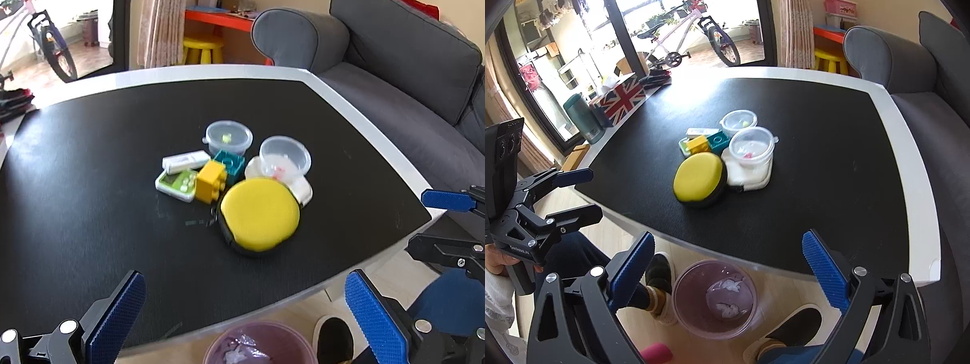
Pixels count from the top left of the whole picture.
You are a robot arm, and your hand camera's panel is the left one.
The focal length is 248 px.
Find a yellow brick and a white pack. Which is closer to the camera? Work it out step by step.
Yellow brick: pixel (210, 181), depth: about 24.1 cm
White pack: pixel (184, 161), depth: about 27.2 cm
Depths: 24.1 < 27.2
Closer: yellow brick
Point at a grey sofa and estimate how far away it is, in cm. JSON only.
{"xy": [403, 54], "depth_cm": 77.6}
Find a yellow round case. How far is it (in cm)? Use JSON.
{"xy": [259, 213], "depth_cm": 22.2}
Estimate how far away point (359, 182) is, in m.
0.337
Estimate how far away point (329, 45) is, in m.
0.662
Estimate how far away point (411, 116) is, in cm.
66.9
